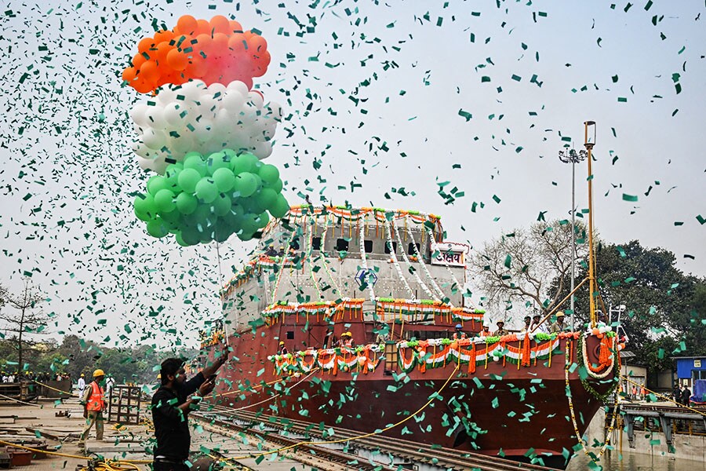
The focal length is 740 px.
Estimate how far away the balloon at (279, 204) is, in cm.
960.2
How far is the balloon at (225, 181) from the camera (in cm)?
884.4
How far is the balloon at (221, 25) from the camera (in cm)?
976.6
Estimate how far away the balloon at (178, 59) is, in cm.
952.3
